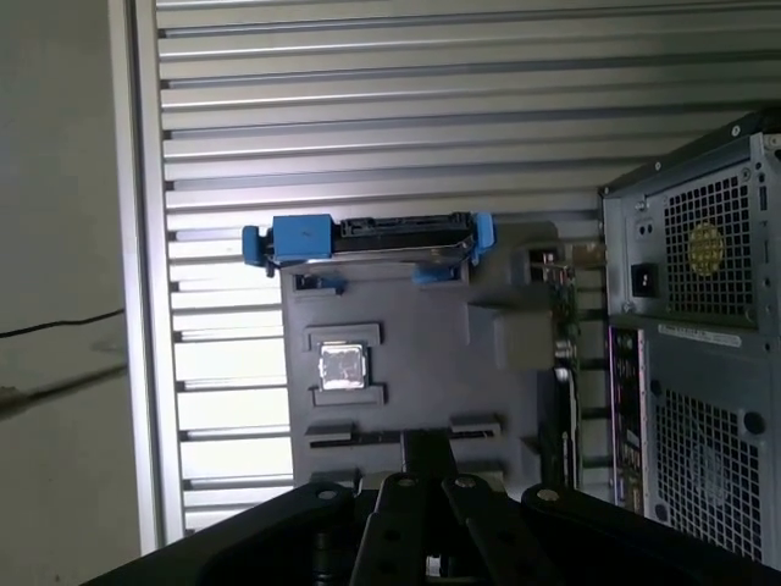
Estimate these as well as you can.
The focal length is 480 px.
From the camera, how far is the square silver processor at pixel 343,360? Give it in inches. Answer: Approximately 14.2 inches
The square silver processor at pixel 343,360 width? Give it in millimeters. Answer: Approximately 35 millimeters
